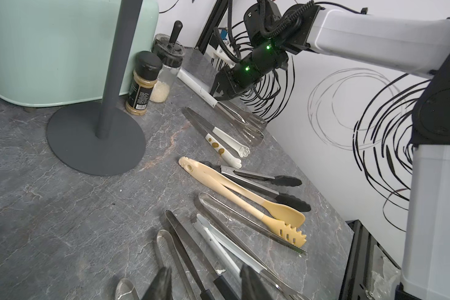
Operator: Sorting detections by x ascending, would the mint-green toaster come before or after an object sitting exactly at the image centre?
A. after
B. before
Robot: B.
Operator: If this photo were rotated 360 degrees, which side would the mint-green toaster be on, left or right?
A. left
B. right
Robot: A.
